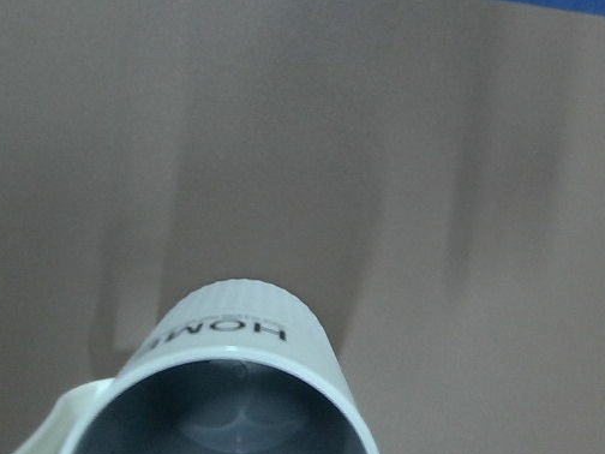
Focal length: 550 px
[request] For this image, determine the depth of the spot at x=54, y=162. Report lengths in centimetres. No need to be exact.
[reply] 22 cm
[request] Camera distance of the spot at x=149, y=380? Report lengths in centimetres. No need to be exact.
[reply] 22 cm
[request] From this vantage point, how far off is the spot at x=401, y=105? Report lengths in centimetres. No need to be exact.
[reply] 23 cm
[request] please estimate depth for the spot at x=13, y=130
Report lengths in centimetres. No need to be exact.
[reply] 22 cm
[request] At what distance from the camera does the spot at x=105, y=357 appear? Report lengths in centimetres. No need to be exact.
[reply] 23 cm
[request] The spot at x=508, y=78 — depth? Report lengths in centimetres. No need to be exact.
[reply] 23 cm
